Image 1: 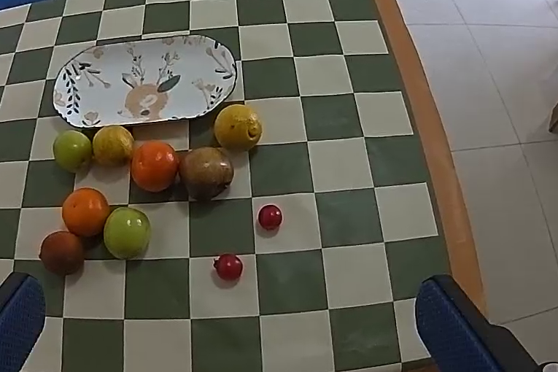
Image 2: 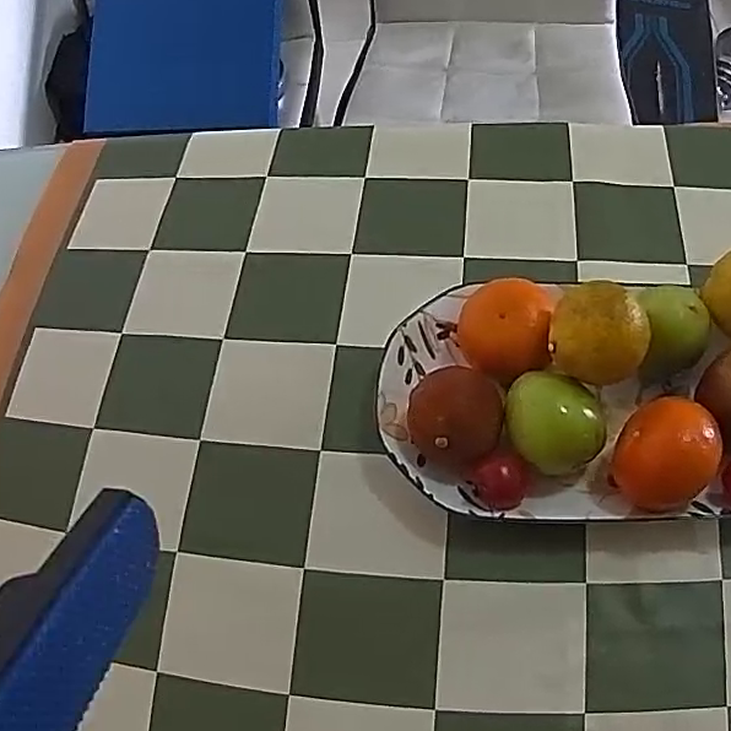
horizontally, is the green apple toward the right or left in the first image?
Left.
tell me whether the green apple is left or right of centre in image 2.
Right.
